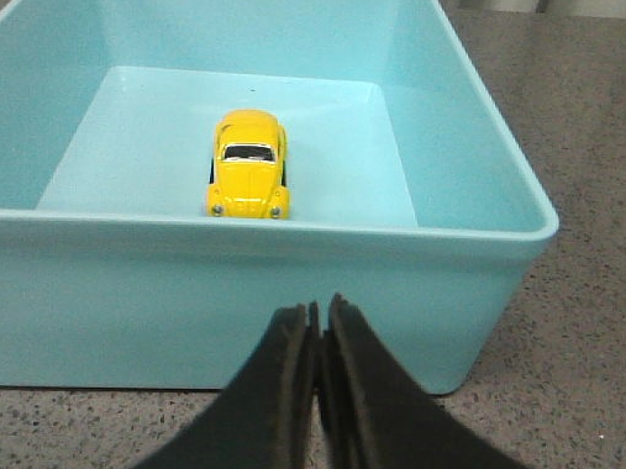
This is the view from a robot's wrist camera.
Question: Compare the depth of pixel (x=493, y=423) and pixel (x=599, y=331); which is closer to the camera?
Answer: Pixel (x=493, y=423) is closer to the camera.

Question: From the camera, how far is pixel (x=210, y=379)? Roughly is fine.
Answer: Approximately 10 in.

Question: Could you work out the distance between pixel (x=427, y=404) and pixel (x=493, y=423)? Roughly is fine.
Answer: That's roughly 8 in.

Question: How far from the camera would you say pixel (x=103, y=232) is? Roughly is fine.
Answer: That's 8 in.

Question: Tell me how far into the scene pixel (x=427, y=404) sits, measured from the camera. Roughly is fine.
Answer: Estimated at 3 in.

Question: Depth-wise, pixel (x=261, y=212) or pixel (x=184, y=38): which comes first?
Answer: I'd say pixel (x=261, y=212).

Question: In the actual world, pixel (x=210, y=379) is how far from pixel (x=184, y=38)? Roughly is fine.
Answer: Looks like 12 in.

